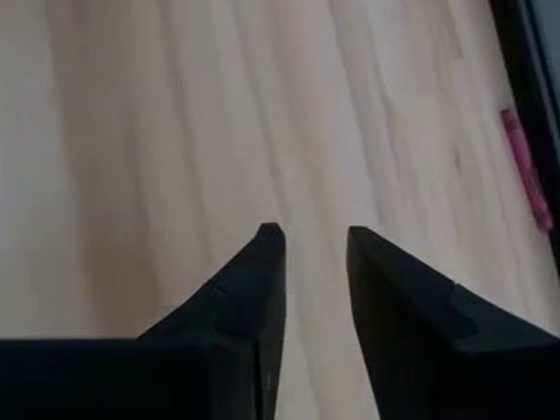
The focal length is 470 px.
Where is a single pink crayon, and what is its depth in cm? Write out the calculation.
Location: (527, 170)
Edges: (507, 107), (549, 234)
Apparent span = √((549 - 507)² + (234 - 107)²) = 134 px
True span ≈ 8.6 cm
Depth = focal length · true span / apparent span = 470 · 8.6 / 134 = 30.2 cm
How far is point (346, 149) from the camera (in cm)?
24.3
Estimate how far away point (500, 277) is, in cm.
27.8
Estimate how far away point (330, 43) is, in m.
0.249
